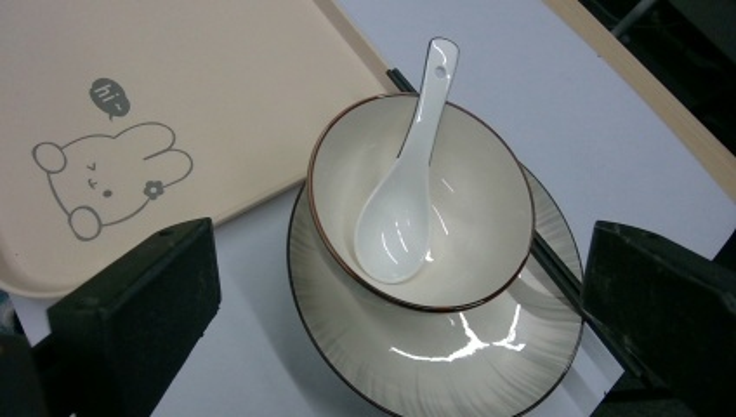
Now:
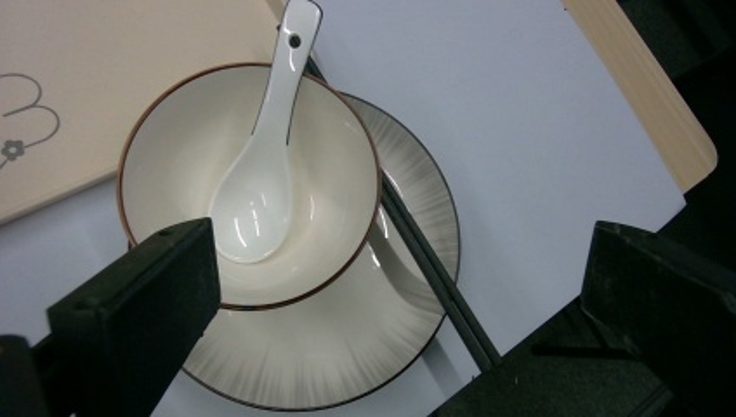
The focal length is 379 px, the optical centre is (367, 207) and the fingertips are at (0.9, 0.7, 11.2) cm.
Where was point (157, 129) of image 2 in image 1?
[329, 148]
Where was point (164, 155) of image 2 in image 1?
[328, 174]
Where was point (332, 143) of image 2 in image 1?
[468, 163]
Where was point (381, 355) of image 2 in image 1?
[529, 370]
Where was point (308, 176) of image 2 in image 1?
[442, 197]
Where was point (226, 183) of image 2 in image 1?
[371, 204]
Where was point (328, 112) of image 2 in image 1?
[466, 133]
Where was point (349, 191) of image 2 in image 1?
[484, 209]
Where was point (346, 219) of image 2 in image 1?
[479, 236]
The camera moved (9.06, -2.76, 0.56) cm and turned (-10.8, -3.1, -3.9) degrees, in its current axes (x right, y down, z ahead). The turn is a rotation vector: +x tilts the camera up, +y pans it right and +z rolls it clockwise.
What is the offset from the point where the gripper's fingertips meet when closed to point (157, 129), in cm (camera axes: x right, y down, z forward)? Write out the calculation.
In image 1: (329, 148)
Lens distortion: small
Without the rotation = (329, 148) rotated by (10.8, 3.1, 3.9) degrees = (355, 70)
Shift in x = 355 - 157 = 198 px
Pixels from centre = 355 - 367 = -12 px
Depth = (focal length * move right - pixels from centre * move ahead) / shift = (379 * 9.06 - (-12) * 0.56) / 198 = (3433.74 - (-6.72)) / 198 = 3440.46 / 198 = 17.4 cm
Right of the camera = (x - centre x) * depth / focal length = (157 - 367) * 17.4 / 379 = -9.6 cm
Down from the camera = (y - centre y) * depth / focal length = (129 - 207) * 17.4 / 379 = -3.6 cm
From the fingertips = (right, down, depth) - fingertips = (-9.6, -3.6, 17.4) - (0.9, 0.7, 11.2) = (-10.5, -4.3, 6.2) cm
Between the fingers? no
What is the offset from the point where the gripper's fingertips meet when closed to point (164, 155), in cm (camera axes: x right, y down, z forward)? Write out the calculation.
In image 1: (328, 174)
Lens distortion: small
Without the rotation = (328, 174) rotated by (10.8, 3.1, 3.9) degrees = (353, 98)
Shift in x = 353 - 164 = 189 px
Pixels from centre = 353 - 367 = -14 px
Depth = (focal length * move right - pixels from centre * move ahead) / shift = (379 * 9.06 - (-14) * 0.56) / 189 = (3433.74 - (-7.84)) / 189 = 3441.58 / 189 = 18.2 cm
Right of the camera: about -9.9 cm
Down from the camera: about -2.5 cm
From the fingertips = (right, down, depth) - fingertips = (-9.9, -2.5, 18.2) - (0.9, 0.7, 11.2) = (-10.8, -3.2, 7.0) cm
Between the fingers? no
